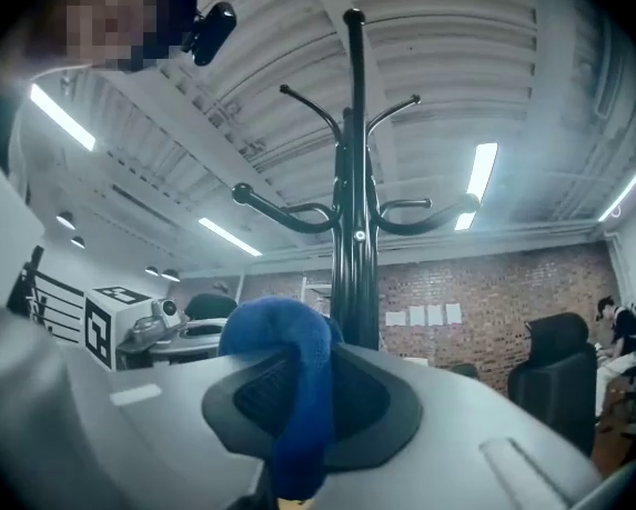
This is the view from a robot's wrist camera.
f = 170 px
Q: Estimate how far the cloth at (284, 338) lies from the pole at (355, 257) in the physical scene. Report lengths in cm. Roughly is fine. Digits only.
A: 10
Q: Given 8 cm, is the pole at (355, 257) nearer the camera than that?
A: No.
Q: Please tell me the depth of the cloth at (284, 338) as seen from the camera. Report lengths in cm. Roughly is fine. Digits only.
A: 9
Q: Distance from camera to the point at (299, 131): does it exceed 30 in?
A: Yes.
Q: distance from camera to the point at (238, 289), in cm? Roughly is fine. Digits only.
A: 395
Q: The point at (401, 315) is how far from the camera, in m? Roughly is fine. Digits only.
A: 2.34
